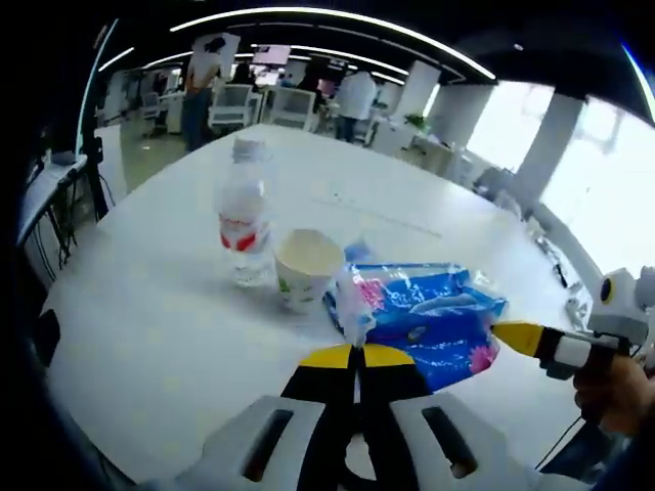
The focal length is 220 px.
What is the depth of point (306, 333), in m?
0.231
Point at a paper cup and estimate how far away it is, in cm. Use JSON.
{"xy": [308, 258], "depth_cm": 21.3}
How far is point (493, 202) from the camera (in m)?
1.700
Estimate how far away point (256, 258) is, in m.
0.220
